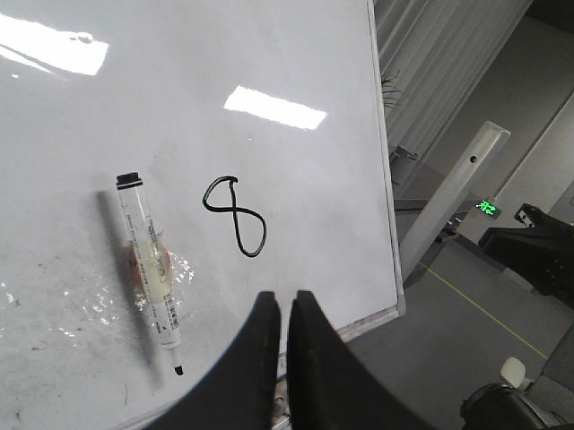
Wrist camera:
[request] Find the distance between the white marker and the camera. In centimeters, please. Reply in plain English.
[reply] Looking through the camera, the white marker is about 28.8 centimetres away.
